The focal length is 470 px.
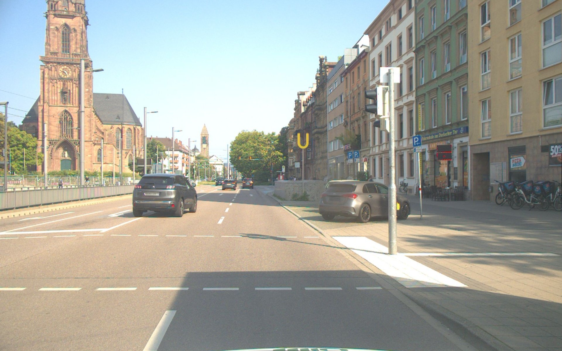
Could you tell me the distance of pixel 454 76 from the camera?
1247 inches

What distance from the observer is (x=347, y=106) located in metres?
63.1

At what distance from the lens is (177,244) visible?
1065cm

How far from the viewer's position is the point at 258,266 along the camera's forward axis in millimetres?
8074

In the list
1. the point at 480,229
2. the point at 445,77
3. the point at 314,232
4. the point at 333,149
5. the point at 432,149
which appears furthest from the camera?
the point at 333,149

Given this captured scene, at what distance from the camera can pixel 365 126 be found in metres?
55.0

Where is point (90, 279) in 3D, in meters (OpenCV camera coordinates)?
(-2.82, 1.47, 6.81)

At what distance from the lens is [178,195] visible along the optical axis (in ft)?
56.2

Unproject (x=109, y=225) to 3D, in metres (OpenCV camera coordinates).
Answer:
(-5.54, 1.58, 14.85)

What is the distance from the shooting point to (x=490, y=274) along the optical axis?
747cm

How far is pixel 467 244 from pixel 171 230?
789 centimetres

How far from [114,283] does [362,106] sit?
50803mm

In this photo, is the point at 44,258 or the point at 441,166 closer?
the point at 44,258

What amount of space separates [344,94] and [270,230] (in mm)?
53288

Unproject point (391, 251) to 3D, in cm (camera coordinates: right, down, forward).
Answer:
(216, 155, 970)

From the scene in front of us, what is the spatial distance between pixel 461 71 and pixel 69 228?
25552 millimetres

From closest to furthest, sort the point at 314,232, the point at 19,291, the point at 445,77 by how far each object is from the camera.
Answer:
the point at 19,291 < the point at 314,232 < the point at 445,77

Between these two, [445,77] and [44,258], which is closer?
[44,258]

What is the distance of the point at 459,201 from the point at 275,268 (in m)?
22.4

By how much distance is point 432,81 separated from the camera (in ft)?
115

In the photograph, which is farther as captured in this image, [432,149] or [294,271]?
[432,149]

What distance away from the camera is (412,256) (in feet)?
29.8

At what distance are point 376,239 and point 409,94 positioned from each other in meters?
30.6
